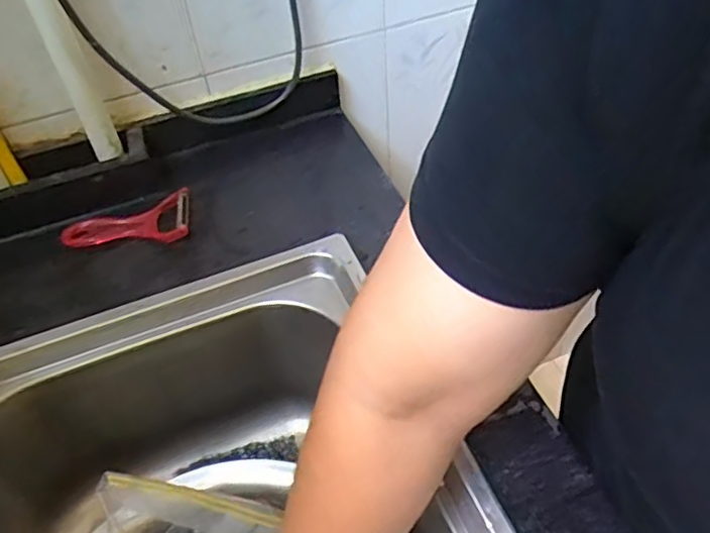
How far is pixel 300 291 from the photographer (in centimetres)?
53.1

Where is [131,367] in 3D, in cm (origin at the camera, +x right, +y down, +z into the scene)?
(-18.7, 8.5, 51.6)

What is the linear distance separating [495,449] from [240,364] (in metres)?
0.249

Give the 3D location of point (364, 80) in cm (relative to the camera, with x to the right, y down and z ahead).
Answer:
(1.1, -21.1, 70.0)

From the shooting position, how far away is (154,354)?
20.36 inches

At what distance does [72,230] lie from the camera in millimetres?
577

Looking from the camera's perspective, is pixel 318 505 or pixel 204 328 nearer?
pixel 318 505

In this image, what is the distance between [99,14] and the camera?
1.774 feet

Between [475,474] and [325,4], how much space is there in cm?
46.5

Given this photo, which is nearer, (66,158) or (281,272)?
(281,272)

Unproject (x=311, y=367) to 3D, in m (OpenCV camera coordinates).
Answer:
(-0.041, 0.096, 0.583)

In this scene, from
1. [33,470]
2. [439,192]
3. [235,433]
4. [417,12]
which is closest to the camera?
[439,192]

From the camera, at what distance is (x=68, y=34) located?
0.534 m

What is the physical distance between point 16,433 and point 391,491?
0.334 metres

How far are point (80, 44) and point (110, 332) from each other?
0.857ft

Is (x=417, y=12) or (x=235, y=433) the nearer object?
(x=235, y=433)

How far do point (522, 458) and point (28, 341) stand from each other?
38.6cm

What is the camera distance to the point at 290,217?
0.584 m

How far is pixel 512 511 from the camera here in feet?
1.264

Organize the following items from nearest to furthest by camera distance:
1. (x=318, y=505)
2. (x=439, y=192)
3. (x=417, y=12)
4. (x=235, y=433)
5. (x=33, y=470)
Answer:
(x=439, y=192), (x=318, y=505), (x=33, y=470), (x=235, y=433), (x=417, y=12)

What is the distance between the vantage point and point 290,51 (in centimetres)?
66.2

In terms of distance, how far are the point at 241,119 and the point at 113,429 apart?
0.329m

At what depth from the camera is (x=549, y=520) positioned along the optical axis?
1.246 ft
